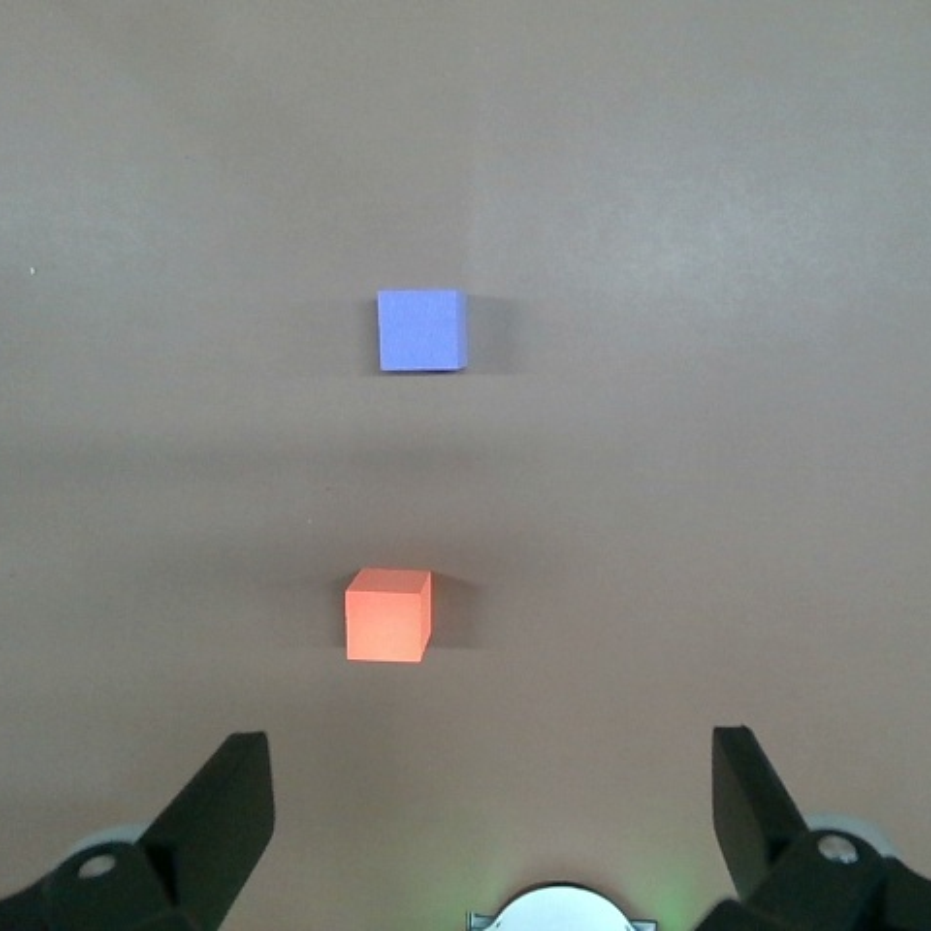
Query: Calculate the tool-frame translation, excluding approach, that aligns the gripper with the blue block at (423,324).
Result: 7.4 cm to the left, 12.0 cm up.
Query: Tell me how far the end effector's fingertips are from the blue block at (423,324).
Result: 44.3 cm.
